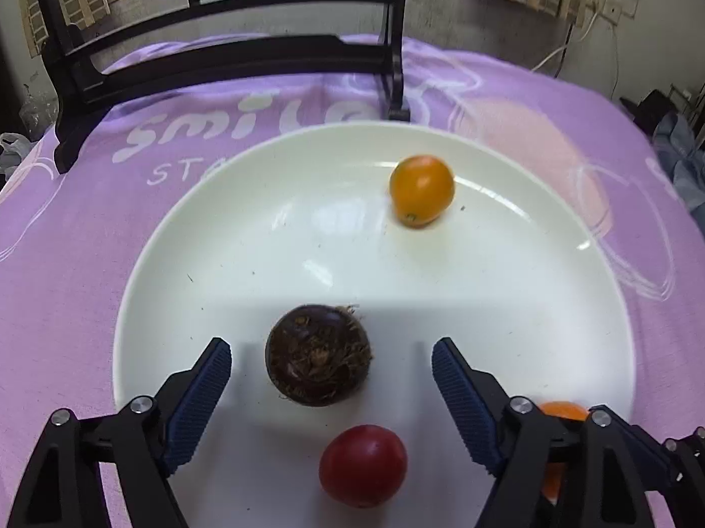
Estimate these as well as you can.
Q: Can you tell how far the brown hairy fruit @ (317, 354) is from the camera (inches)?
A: The depth is 4.4 in.
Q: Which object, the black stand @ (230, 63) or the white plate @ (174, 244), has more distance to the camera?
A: I'd go with the black stand.
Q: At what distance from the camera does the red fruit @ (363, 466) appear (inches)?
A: It's 3.4 in away.
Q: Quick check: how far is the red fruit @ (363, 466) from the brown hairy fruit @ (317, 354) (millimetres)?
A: The distance is about 45 mm.
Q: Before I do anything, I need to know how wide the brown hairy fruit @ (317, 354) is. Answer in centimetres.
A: Something like 4.2 cm.
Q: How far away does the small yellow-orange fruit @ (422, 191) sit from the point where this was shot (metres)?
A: 0.153 m from the camera.
